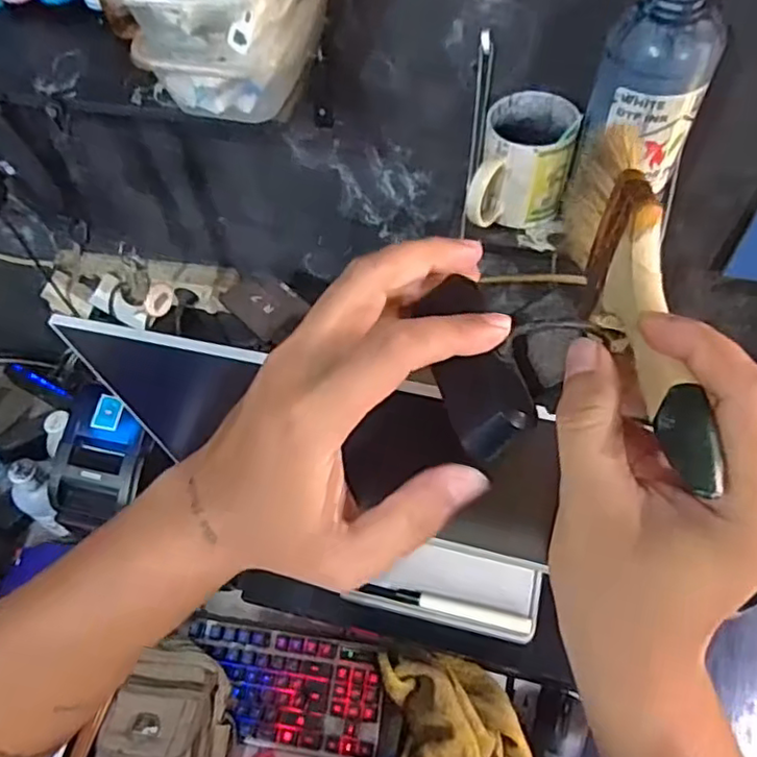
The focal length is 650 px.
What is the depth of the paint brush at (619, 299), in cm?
27.7
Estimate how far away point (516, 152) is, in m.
0.57
